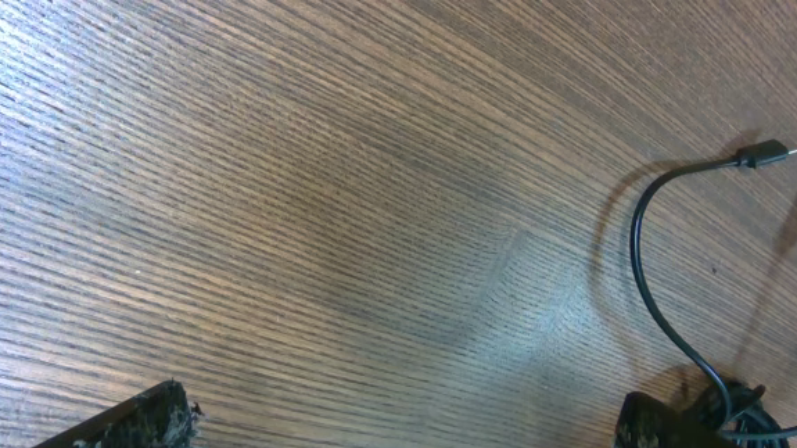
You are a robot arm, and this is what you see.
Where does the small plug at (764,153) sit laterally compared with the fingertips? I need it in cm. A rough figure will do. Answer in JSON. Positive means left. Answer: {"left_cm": -16}
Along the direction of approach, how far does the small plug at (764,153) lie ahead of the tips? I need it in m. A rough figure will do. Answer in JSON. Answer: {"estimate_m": 0.13}
